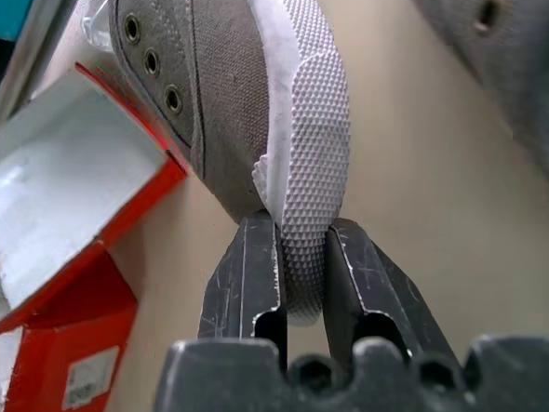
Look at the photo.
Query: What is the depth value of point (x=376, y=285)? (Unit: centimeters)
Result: 6.7 centimeters
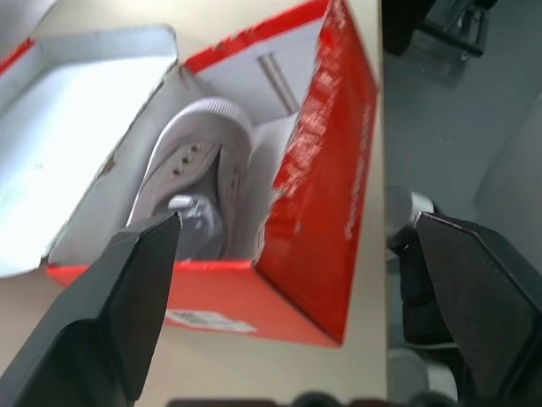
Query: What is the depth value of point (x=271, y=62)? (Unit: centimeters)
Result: 24.8 centimeters
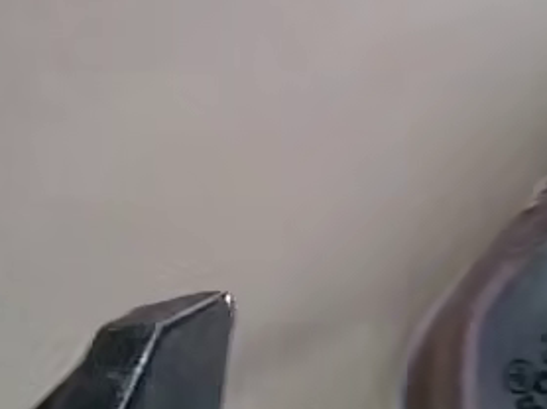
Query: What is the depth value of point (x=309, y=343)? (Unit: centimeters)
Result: 17.3 centimeters
